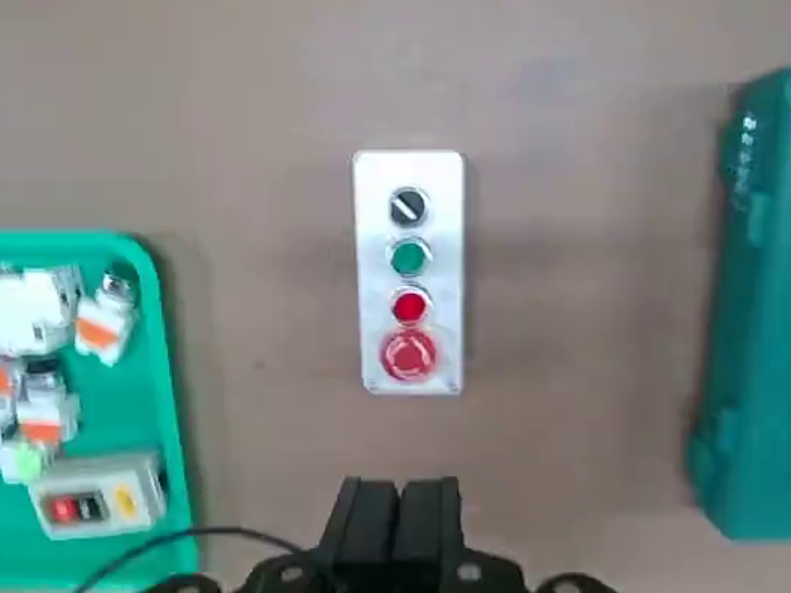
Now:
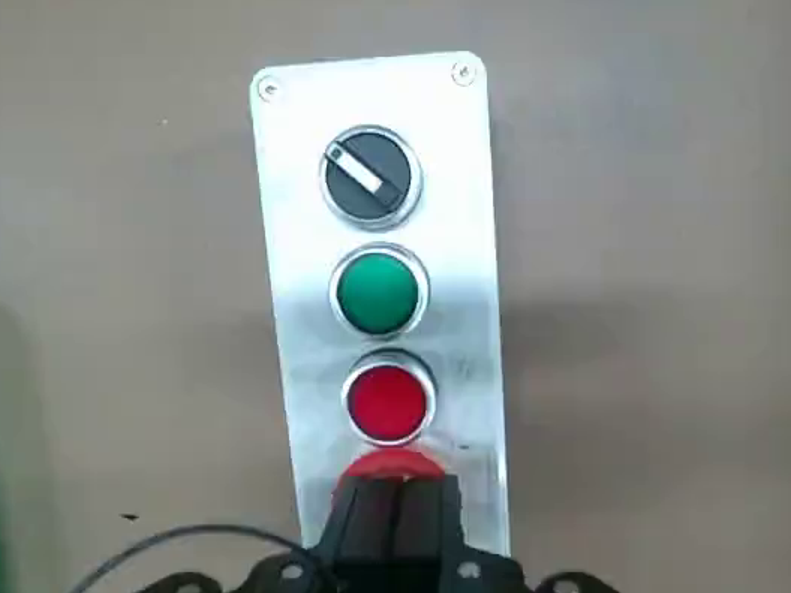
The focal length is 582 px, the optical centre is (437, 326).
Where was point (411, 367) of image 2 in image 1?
[421, 293]
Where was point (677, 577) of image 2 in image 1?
[554, 414]
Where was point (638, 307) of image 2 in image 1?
[541, 268]
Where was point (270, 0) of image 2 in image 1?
[354, 90]
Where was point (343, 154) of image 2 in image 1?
[397, 199]
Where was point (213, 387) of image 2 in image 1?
[309, 296]
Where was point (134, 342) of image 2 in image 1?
[267, 269]
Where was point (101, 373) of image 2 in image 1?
[247, 285]
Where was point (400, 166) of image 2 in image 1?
[421, 204]
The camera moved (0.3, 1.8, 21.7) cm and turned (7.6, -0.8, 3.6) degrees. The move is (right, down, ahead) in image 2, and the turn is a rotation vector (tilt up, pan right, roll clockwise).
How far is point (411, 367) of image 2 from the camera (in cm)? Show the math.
Match in image 1: (421, 293)
Lens distortion: small
Without the rotation = (421, 293) rotated by (-7.6, 0.8, -3.6) degrees = (430, 371)
Parallax in x = 430 - 411 = 19 px
Pixels from centre = 430 - 437 = -7 px
Depth = (focal length · move right - pixels from centre · move ahead) / parallax = (582 · 0.3 - (-7) · 21.7) / 19 = (174.6 - (-151.9)) / 19 = 326.5 / 19 = 17.2 cm
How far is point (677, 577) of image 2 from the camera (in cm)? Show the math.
Match in image 1: (554, 414)
Lens distortion: small
Without the rotation = (554, 414) rotated by (-7.6, 0.8, -3.6) degrees = (574, 487)
Parallax in x = 574 - 677 = -103 px
Pixels from centre = 574 - 437 = 137 px
Depth = (focal length · move right - pixels from centre · move ahead) / parallax = (582 · 0.3 - 137 · 21.7) / (-103) = (174.6 - 2972.9) / (-103) = -2798.3 / (-103) = 27.2 cm
